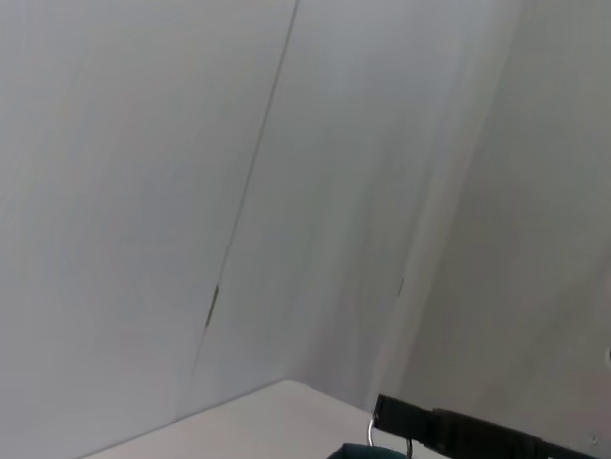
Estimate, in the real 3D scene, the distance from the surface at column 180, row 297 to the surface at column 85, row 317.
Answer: 0.113 m
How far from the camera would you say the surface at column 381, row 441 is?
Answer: 0.743 m
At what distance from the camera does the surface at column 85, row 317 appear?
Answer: 0.439 m
